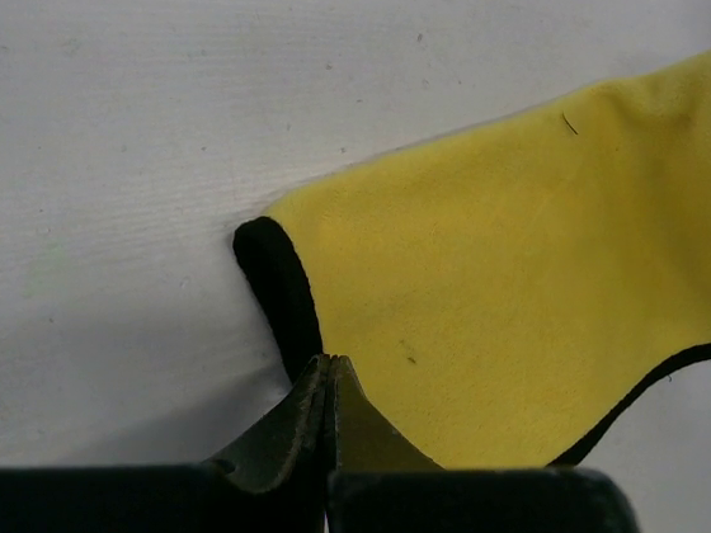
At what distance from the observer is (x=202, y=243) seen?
160 millimetres

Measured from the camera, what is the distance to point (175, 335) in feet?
0.509

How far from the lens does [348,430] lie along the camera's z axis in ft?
0.291

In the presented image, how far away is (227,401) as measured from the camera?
0.161 metres

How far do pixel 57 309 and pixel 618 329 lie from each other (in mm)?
239

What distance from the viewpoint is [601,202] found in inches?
9.41

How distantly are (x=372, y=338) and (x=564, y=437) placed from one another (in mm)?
110

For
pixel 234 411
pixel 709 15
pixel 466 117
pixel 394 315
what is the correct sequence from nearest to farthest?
1. pixel 234 411
2. pixel 394 315
3. pixel 466 117
4. pixel 709 15

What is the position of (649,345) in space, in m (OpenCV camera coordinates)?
(0.151, 0.041, 0.250)

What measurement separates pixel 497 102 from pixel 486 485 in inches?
8.30

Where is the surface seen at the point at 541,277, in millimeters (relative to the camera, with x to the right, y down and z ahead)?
(83, 5, 221)

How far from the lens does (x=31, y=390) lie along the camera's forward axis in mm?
138

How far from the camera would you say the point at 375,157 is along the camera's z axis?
7.45 inches

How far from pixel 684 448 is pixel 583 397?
8.9cm

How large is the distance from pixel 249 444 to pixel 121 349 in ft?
0.276

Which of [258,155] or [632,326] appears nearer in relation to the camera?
[258,155]

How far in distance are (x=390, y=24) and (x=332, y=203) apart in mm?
78

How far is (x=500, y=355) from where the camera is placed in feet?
0.681

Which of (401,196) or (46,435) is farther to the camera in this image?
(401,196)

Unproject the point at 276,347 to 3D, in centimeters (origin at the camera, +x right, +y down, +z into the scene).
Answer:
(-2.7, 2.8, 16.9)

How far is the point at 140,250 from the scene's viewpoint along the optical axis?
15.2 cm

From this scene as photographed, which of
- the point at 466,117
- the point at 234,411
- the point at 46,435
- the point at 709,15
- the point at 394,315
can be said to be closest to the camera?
the point at 46,435

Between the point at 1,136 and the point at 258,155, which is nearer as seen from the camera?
the point at 1,136
